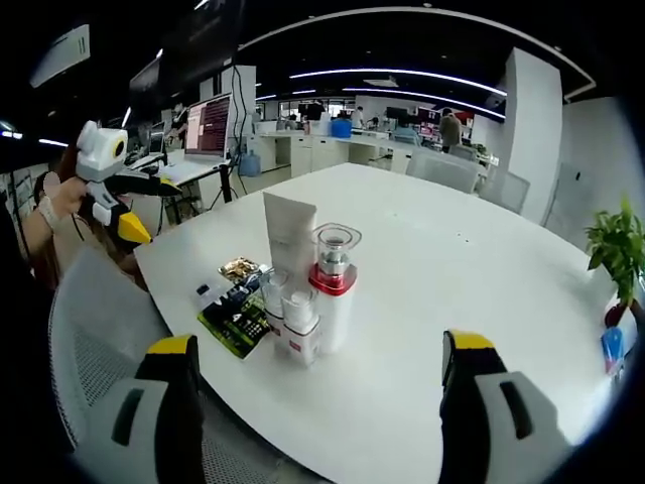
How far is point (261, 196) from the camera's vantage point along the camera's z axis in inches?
27.67

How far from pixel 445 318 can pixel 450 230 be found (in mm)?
343

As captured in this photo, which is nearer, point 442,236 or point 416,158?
point 442,236

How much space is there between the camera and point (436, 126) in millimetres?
3558

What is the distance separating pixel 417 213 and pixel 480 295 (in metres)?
0.357

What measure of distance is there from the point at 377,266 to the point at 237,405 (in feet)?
1.086

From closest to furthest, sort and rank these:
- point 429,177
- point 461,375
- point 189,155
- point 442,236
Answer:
point 461,375 → point 442,236 → point 189,155 → point 429,177

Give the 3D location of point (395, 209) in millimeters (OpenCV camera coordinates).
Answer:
(235, -101, 632)

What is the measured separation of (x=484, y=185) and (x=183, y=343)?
6.456ft

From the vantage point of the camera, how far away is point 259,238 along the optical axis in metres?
0.472

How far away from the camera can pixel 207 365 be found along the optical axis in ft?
0.690

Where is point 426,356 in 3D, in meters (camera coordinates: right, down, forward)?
(0.143, 0.155, 0.229)

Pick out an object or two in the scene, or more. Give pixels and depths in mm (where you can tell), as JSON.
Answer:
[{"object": "red-collared pump bottle", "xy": [332, 287], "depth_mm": 176}, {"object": "tall white tube", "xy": [290, 234], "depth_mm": 189}, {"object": "white table", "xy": [454, 272], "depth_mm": 376}, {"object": "mesh chair", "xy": [91, 333]}]

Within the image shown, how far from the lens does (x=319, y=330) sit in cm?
20.3

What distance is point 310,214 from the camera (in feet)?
0.560

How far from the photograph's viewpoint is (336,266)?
174 millimetres

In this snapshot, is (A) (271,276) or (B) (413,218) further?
(B) (413,218)

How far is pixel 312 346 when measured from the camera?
204 millimetres
